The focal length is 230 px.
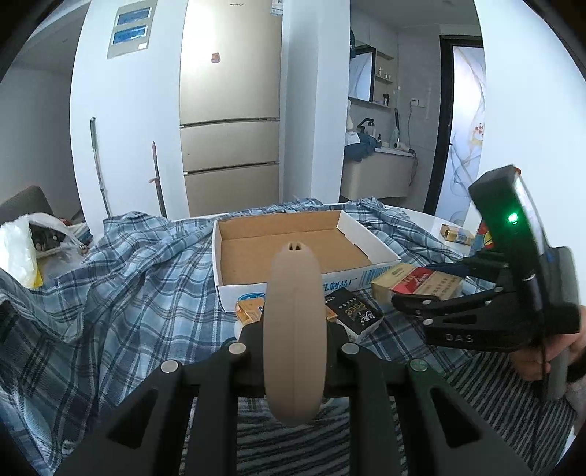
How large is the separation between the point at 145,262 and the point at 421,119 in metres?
2.311

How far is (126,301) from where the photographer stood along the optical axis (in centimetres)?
22.2

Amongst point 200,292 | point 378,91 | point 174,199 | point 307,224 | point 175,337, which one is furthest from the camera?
point 378,91

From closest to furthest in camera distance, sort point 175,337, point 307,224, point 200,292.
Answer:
point 175,337, point 200,292, point 307,224

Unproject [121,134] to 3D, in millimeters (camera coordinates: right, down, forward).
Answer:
(-1174, -770, 1057)

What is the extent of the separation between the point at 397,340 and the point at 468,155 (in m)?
1.973

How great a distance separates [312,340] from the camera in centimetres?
6.5

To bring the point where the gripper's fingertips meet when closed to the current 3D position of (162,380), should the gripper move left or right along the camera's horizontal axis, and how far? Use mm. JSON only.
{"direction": "left", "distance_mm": 44}

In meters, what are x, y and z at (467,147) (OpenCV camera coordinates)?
(1.468, -0.837, 1.324)

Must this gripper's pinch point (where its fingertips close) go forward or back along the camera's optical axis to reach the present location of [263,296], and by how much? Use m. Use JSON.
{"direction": "forward", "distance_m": 0.103}

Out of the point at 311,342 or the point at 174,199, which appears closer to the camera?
the point at 311,342

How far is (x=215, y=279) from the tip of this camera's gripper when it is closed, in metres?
0.126

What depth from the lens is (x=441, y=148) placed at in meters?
1.554

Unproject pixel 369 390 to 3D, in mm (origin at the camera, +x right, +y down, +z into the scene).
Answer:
(24, 44, 56)

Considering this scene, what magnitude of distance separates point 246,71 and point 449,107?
5.551 feet

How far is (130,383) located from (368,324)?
0.246 meters

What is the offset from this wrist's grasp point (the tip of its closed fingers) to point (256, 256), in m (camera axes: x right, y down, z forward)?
(-0.056, -0.020, 0.214)

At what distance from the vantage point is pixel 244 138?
1.037 metres

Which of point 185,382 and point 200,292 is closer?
point 185,382

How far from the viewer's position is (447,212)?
5.557 ft

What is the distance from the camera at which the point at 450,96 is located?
1.261 meters

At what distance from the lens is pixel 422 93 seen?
1.491 m

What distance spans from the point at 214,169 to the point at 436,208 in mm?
1904

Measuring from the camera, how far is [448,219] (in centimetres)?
170.1

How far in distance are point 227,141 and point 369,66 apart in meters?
1.646

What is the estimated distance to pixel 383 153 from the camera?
4.850 ft

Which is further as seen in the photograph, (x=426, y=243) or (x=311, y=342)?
(x=426, y=243)
